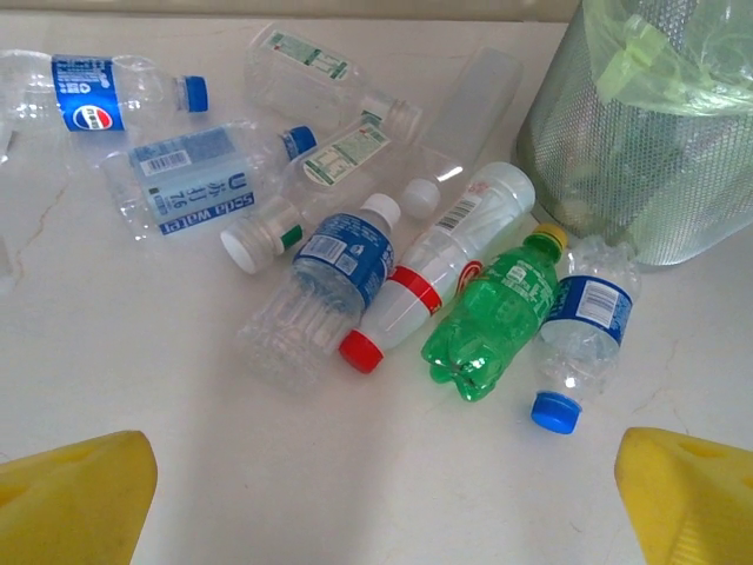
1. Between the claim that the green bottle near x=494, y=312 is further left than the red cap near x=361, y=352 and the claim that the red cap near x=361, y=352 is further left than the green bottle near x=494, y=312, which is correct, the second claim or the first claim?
The second claim
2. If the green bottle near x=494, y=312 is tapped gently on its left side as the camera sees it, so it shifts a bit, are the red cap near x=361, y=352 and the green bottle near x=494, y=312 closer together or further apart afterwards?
Further apart
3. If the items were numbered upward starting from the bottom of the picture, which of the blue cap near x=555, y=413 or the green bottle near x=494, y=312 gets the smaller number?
The blue cap
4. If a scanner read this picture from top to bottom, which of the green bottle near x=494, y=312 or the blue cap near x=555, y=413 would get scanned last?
The blue cap
